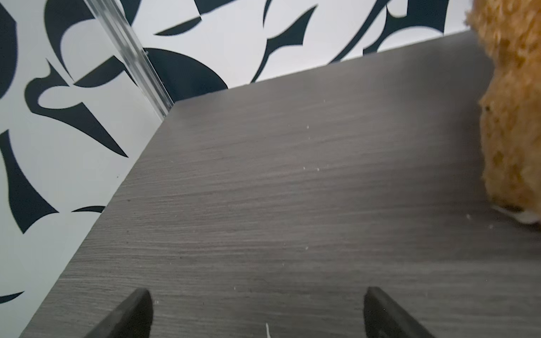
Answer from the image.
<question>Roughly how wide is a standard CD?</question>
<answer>About 12 centimetres</answer>
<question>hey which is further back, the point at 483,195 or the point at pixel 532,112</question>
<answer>The point at 483,195.</answer>
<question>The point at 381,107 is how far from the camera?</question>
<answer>~29 cm.</answer>
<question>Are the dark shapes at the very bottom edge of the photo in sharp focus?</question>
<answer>No, they are blurry.</answer>
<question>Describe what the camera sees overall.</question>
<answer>A mostly empty grey surface with a wood-like grain fills the view, with white panels covered in dark curved shapes behind and to the left. A golden-brown, rough-textured object is partly visible at the right edge. Two dark, blurry gripper tips show at the bottom.</answer>
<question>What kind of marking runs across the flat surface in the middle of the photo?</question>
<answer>It has fine, streaky lines like wood grain.</answer>
